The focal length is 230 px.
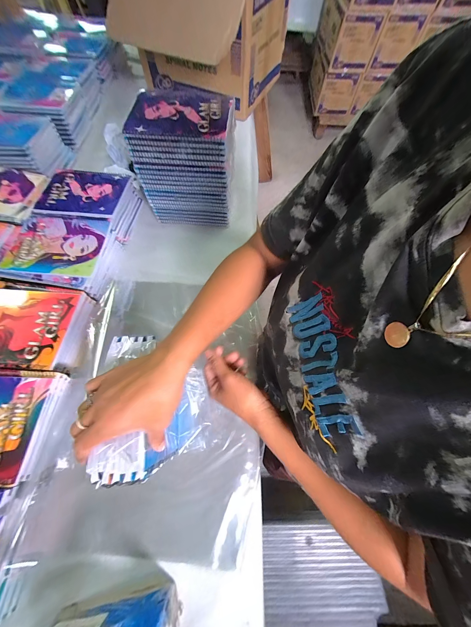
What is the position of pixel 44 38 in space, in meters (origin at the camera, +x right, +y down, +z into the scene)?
(-0.689, -0.993, 0.825)

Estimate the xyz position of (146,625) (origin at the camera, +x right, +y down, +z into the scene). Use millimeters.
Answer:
(-111, 391, 286)

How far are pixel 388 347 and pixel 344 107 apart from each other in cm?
245.4

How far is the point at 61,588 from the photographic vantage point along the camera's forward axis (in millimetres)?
336

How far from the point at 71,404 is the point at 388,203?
21.86 inches

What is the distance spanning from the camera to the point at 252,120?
0.823 m

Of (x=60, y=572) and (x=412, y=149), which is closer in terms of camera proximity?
(x=412, y=149)

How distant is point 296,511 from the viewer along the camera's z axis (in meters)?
0.721

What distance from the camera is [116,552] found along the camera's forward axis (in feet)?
1.127

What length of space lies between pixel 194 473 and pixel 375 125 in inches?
19.75

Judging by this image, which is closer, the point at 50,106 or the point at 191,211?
the point at 191,211

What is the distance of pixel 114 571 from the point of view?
0.343m

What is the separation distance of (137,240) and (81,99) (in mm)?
604

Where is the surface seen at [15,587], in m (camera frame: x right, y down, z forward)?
(-0.312, 0.388, 0.325)

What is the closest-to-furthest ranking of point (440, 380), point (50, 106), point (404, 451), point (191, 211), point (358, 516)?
1. point (440, 380)
2. point (404, 451)
3. point (358, 516)
4. point (191, 211)
5. point (50, 106)

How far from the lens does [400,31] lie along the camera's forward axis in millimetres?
1460

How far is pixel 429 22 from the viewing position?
1428mm

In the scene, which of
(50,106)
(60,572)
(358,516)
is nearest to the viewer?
(358,516)

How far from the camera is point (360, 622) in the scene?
596mm

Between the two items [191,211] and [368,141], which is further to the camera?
[191,211]

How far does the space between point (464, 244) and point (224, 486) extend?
44.4 cm

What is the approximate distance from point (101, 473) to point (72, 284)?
375mm

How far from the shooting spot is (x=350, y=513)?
0.809 ft
